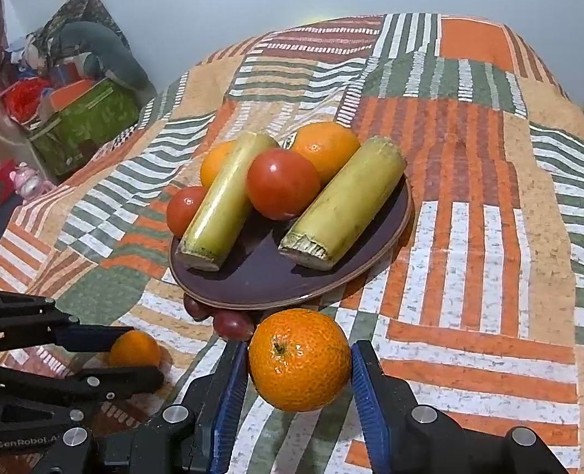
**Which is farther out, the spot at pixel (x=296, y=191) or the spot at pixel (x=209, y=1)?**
It's the spot at pixel (x=209, y=1).

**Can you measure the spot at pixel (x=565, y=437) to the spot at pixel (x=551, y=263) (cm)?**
About 10.8 centimetres apart.

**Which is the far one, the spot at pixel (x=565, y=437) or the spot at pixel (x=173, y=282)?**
The spot at pixel (x=173, y=282) is further.

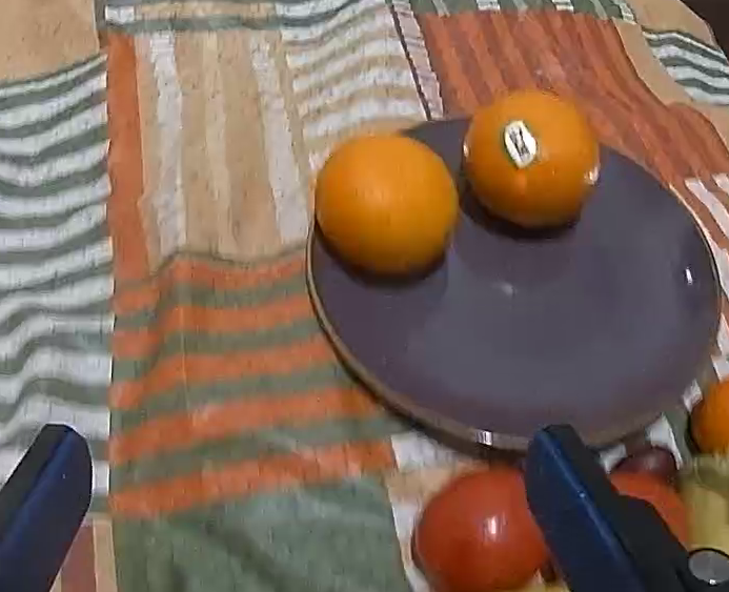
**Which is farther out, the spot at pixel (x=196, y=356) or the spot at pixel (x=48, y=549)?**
It's the spot at pixel (x=196, y=356).

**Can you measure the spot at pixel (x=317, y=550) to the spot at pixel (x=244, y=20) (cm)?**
About 33.5 centimetres apart.

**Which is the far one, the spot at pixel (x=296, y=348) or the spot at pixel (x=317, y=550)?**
The spot at pixel (x=296, y=348) is further.

